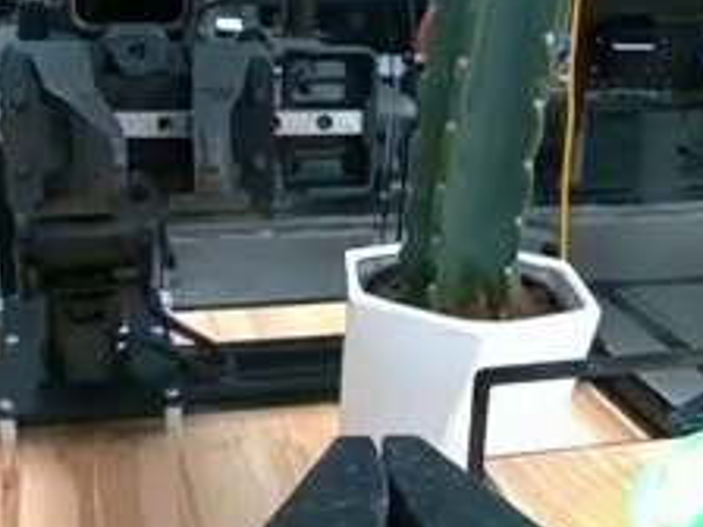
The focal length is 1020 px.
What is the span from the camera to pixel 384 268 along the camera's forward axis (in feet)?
1.850

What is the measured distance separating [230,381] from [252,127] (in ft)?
1.196

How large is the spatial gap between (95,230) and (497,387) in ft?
1.129

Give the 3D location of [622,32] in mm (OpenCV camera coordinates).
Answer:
(584, -497, 2266)

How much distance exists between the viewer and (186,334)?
73.4cm

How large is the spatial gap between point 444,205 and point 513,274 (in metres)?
0.053

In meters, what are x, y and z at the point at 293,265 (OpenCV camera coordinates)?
(-0.191, 0.008, 3.269)

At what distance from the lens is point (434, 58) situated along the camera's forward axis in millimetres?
505

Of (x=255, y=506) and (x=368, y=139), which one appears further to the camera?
(x=255, y=506)

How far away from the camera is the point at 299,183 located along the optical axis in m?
0.399

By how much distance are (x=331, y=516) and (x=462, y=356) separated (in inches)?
16.25

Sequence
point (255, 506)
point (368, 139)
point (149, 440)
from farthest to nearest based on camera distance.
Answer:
point (149, 440) > point (255, 506) > point (368, 139)

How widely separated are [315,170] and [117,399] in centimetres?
31.6

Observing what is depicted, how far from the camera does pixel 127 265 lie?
0.654 meters

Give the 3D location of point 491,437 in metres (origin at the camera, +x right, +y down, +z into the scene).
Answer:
(0.049, 0.062, 0.363)

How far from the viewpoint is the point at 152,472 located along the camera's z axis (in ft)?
1.990

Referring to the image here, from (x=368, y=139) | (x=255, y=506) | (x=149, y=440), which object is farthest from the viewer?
(x=149, y=440)

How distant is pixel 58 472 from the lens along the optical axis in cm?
60.0

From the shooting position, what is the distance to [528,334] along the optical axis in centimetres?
49.4

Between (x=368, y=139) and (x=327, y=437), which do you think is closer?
(x=368, y=139)

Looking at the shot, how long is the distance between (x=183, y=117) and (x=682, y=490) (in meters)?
0.212

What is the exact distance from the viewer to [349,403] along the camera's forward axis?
546 millimetres
